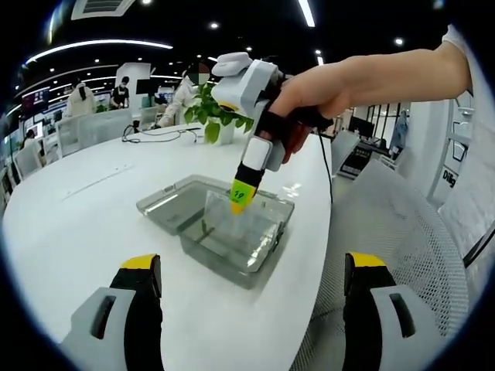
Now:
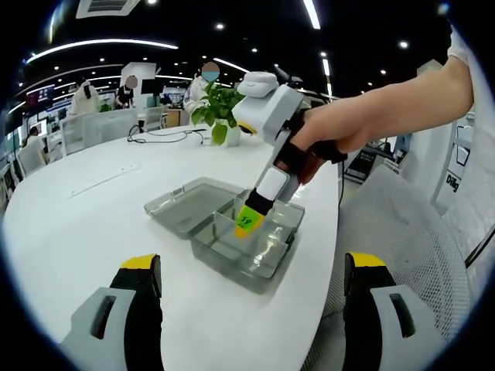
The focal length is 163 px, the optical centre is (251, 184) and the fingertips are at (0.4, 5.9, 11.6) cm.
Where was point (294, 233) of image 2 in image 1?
[283, 227]
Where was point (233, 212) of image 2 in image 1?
[222, 207]
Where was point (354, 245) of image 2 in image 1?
[349, 242]
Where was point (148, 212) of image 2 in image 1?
[140, 210]
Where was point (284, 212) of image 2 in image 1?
[274, 208]
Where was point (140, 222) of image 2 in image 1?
[133, 220]
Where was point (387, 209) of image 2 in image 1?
[383, 204]
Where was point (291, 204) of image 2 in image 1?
[282, 200]
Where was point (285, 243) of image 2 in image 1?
[274, 238]
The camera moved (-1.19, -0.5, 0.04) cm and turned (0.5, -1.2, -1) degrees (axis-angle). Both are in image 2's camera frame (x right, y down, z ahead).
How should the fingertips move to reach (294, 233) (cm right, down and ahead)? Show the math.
In image 1: (283, 227)
Lens distortion: small
Without the rotation = (283, 227) rotated by (-0.5, 1.2, 1) degrees = (286, 229)
Disparity in x = 286 - 294 = -8 px, too small to triangulate
Depth ≈ 21.8 cm
Right of the camera ≈ 6.1 cm
Down from the camera ≈ 6.8 cm
From the fingertips = (right, down, depth) - fingertips = (6.1, 6.8, 21.8) - (0.4, 5.9, 11.6) = (5.7, 0.9, 10.2) cm
Between the fingers? no
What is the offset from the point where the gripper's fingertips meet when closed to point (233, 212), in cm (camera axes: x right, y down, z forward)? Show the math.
In image 1: (222, 207)
Lens distortion: small
Without the rotation = (222, 207) rotated by (-0.5, 1.2, 1) degrees = (225, 208)
Disparity in x = 225 - 233 = -8 px, too small to triangulate
Depth ≈ 27.5 cm
Right of the camera = (x - centre x) * depth / focal length = (233 - 251) * 27.5 / 163 = -3.0 cm
Down from the camera = (y - centre y) * depth / focal length = (212 - 184) * 27.5 / 163 = 4.7 cm
From the fingertips = (right, down, depth) - fingertips = (-3.0, 4.7, 27.5) - (0.4, 5.9, 11.6) = (-3.4, -1.2, 15.9) cm
Between the fingers? no
